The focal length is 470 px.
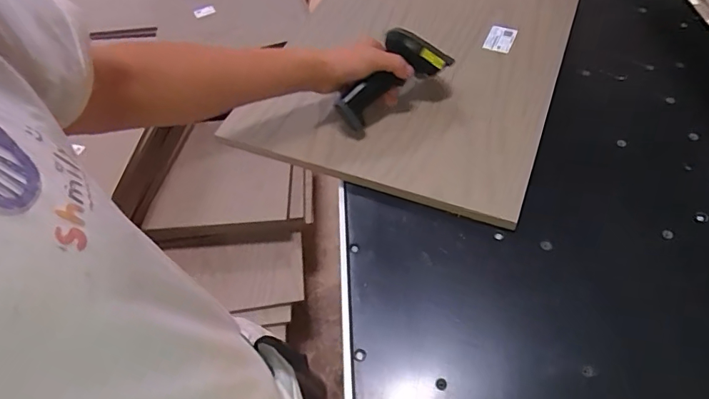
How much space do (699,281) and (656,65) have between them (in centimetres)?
34.3

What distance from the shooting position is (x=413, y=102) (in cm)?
66.0

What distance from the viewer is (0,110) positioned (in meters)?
0.258

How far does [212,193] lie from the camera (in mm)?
1535

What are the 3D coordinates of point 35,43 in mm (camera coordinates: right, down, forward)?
(-199, -98, 308)

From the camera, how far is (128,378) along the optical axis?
0.275m

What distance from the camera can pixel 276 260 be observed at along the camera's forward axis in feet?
4.098

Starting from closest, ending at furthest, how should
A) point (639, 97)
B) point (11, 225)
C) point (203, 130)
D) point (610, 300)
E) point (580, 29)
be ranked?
point (11, 225)
point (610, 300)
point (639, 97)
point (580, 29)
point (203, 130)

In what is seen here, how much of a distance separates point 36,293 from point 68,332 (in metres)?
0.026

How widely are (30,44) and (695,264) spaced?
0.626m

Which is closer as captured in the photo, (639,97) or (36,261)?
(36,261)

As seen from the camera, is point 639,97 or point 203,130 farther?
point 203,130

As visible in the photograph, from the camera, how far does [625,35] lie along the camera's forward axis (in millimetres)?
716

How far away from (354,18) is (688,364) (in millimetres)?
1058

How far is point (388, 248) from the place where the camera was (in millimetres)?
545

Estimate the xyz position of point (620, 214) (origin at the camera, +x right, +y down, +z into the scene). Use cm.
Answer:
(31.3, 1.8, 53.8)

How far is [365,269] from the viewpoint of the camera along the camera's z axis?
1.744 feet

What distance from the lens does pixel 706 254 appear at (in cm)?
50.0

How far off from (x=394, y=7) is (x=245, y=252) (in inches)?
28.55

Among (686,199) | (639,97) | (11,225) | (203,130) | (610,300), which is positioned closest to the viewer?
(11,225)

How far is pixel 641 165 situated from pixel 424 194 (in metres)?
0.279

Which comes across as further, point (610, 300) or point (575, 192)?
point (575, 192)

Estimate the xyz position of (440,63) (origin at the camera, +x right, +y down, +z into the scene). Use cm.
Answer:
(11.2, -17.7, 60.6)
